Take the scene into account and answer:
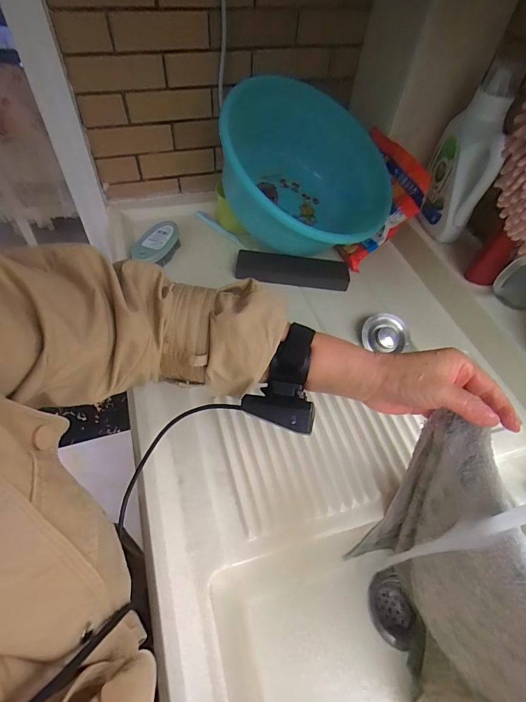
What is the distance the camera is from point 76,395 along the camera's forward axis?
0.975 ft

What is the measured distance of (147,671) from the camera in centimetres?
25.0

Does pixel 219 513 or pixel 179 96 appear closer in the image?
pixel 219 513

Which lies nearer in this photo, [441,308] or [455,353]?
[455,353]

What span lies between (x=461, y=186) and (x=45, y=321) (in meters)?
0.649

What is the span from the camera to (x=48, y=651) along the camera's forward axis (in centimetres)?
19.6

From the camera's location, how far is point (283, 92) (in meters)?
0.614

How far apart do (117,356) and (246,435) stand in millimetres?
237

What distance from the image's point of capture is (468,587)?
343 mm

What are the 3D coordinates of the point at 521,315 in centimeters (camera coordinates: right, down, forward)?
(41.3, -5.7, 58.4)

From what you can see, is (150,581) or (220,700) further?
(150,581)

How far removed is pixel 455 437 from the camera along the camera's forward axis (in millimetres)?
334

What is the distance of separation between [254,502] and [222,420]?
109mm

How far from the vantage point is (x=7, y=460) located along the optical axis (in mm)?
190

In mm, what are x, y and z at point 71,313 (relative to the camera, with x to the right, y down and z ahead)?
(-135, -27, 258)

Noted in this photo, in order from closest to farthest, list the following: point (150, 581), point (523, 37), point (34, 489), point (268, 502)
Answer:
1. point (34, 489)
2. point (150, 581)
3. point (268, 502)
4. point (523, 37)

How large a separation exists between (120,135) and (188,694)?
0.784m

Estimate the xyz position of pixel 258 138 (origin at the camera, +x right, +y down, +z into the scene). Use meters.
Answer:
(-0.009, -0.386, 0.666)

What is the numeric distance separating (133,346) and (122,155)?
1.809 feet

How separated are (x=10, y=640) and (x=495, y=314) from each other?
0.663 meters

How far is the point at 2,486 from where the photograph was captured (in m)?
0.182

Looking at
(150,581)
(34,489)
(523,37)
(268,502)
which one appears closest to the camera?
(34,489)

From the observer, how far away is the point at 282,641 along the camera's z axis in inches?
20.35
